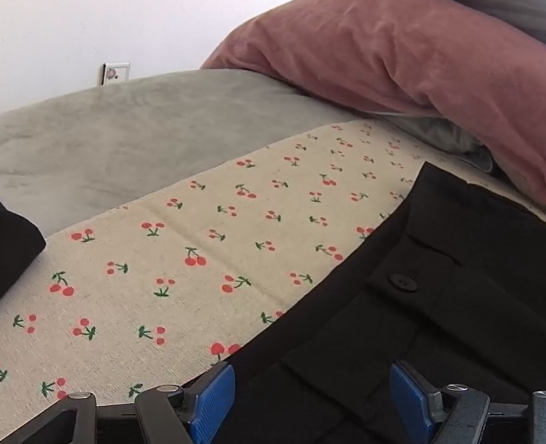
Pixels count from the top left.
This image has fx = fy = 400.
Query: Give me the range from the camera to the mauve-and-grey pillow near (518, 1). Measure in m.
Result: approximately 0.402 m
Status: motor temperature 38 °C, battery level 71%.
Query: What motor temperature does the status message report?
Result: The motor temperature is 38 °C.
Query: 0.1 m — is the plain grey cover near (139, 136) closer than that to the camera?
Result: nope
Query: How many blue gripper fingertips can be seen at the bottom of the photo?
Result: Two
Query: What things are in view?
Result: A black garment with a button, a cream cloth with a cherry print, a grey cover, pinkish and grey bedding, a white wall with a small outlet-like plate, part of another black item, and the gripper's blue-tipped fingers.
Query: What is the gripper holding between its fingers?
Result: The gripper doesn't appear to be holding anything.
